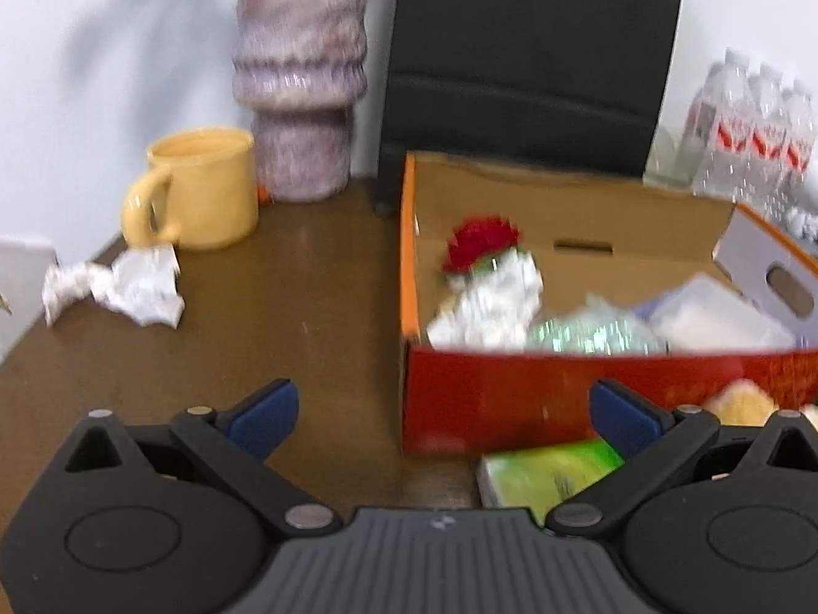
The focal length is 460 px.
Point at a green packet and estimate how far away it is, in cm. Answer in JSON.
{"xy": [545, 473], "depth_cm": 17.3}
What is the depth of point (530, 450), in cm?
20.3
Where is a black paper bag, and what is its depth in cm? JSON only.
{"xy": [532, 37], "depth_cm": 35.6}
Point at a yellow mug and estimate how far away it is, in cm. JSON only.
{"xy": [202, 187], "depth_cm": 31.0}
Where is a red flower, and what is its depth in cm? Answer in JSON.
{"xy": [480, 242], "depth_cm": 30.5}
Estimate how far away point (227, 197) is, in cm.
33.0
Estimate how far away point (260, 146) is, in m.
0.406
